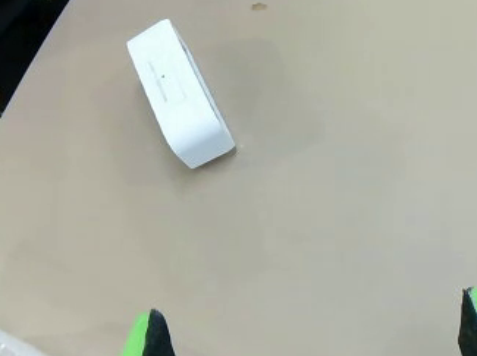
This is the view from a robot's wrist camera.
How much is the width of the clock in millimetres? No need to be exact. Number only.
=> 52
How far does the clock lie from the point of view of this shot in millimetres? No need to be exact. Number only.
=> 453
